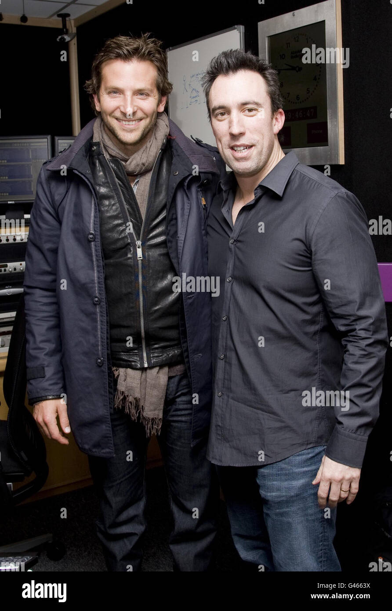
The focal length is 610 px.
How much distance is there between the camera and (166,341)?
68.0 inches

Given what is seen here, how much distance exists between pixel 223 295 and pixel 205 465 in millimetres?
573

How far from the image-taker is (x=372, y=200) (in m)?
2.14

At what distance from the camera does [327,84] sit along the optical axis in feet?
7.25

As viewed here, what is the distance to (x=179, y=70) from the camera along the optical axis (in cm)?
312

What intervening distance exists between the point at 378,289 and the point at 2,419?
175 centimetres

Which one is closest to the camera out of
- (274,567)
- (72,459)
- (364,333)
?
(364,333)

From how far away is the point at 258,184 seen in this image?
1.49m

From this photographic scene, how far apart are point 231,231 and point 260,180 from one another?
152 millimetres

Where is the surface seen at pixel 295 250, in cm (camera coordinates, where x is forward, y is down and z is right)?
(138, -12, 22)

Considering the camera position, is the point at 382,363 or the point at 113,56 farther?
the point at 113,56

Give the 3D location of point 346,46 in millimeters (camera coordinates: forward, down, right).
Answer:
(2152, -909, 527)

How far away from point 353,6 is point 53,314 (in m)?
1.46

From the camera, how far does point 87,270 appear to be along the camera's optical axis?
5.49ft

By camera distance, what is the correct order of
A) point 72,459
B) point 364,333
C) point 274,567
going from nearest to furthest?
point 364,333
point 274,567
point 72,459

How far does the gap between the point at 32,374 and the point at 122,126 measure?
0.75m

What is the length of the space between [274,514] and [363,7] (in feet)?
5.55

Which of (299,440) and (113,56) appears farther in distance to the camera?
(113,56)

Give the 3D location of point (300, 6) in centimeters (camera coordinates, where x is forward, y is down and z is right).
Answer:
(236, -115, 40)

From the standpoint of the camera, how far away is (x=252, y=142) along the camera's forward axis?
145 cm

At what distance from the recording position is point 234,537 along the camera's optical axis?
5.69ft

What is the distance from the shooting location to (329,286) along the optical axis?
1343 mm

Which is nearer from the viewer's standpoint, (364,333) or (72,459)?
(364,333)
